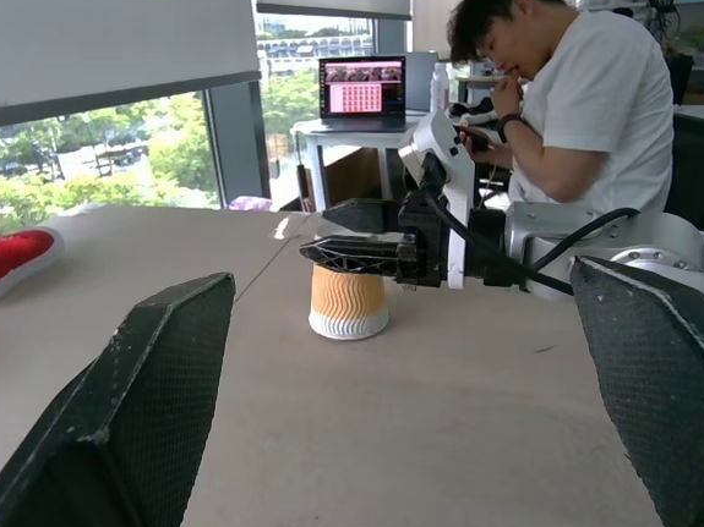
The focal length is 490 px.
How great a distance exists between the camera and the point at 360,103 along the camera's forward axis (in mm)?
1510

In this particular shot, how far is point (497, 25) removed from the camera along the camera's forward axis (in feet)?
3.033

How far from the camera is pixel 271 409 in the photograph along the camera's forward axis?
1.113 feet

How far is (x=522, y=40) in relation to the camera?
0.919m

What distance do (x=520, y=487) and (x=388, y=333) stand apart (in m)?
0.172

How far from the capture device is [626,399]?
0.081 metres

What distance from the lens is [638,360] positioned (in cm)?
7.7

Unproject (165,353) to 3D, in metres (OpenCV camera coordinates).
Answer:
(-0.027, 0.013, 0.070)

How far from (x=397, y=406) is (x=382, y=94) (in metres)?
1.341

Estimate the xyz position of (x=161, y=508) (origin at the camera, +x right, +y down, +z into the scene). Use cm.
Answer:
(-2.7, 3.5, 6.8)

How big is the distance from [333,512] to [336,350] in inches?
5.77

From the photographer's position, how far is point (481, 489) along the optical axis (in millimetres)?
273

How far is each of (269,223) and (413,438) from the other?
1.418 ft

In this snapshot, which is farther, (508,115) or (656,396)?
(508,115)

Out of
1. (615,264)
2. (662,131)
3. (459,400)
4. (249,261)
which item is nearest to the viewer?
(615,264)

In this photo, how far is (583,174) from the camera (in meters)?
0.872

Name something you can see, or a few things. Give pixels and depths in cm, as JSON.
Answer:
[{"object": "person", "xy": [577, 99], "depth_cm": 83.3}]

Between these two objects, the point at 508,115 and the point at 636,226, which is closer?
the point at 636,226
